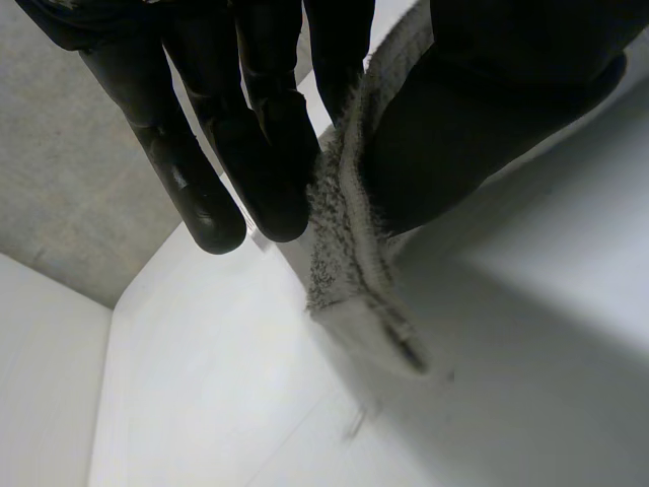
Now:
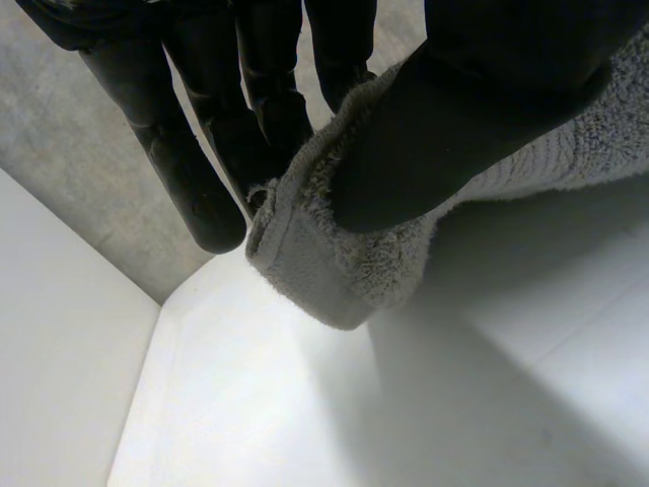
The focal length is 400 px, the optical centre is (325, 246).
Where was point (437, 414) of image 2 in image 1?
[346, 345]
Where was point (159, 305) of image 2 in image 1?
[110, 309]
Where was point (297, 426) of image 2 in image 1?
[245, 384]
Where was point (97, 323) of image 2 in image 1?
[49, 338]
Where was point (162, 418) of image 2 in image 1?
[131, 409]
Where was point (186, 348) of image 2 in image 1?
[142, 343]
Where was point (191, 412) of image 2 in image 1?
[155, 397]
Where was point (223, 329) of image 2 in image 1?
[174, 318]
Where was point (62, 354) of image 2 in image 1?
[18, 374]
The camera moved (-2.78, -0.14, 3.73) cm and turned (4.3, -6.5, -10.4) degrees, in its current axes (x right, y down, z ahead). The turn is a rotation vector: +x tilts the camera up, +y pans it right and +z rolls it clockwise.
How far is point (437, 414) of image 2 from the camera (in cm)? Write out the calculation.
In image 1: (346, 345)
Lens distortion: small
With the camera's turn undone = (346, 345) rotated by (-4.3, 6.5, 10.4) degrees = (371, 385)
Disparity in x = 371 - 437 = -66 px
Pixels from centre = 371 - 325 = 46 px
Depth = (focal length · move right - pixels from centre · move ahead) / disparity = (400 · (-2.78) - 46 · 3.73) / (-66) = (-1112 - 171.58) / (-66) = -1283.58 / (-66) = 19.4 cm
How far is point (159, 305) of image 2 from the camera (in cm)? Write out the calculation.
In image 1: (110, 309)
Lens distortion: small
With the camera's turn undone = (110, 309) rotated by (-4.3, 6.5, 10.4) degrees = (153, 301)
Disparity in x = 153 - 159 = -6 px, too small to triangulate
Depth ≈ 69.1 cm
